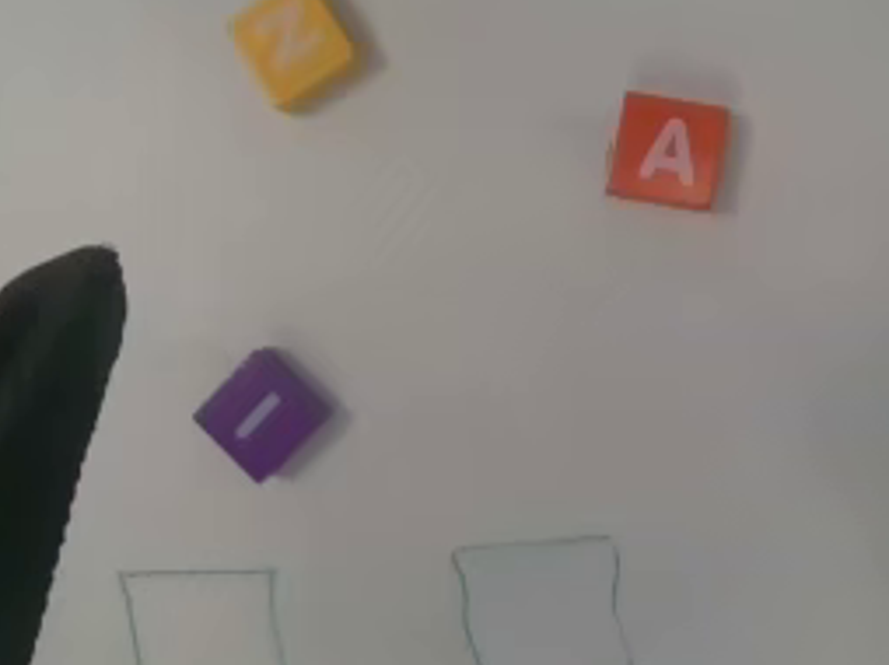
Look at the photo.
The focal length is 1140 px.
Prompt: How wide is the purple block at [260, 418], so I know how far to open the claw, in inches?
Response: about 1.3 in

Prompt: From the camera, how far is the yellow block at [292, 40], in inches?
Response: about 13.1 in

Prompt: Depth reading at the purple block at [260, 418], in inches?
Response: about 13.6 in

